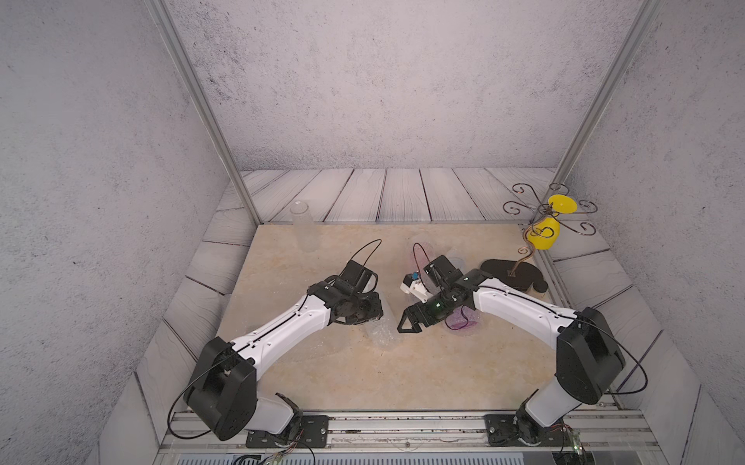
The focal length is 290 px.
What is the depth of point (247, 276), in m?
1.075
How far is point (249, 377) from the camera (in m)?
0.413
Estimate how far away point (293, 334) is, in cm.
50.5
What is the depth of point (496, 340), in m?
0.903
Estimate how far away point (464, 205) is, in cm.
121.0
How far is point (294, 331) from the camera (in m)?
0.504
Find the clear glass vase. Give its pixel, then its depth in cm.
(306, 230), 118.8 cm
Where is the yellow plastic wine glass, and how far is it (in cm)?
(543, 236), 74.7 cm
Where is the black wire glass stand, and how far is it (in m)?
(544, 219), 0.843 m
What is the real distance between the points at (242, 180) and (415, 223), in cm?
70.2
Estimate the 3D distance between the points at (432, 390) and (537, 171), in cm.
85.4
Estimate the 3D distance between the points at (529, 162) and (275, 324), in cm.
100.4
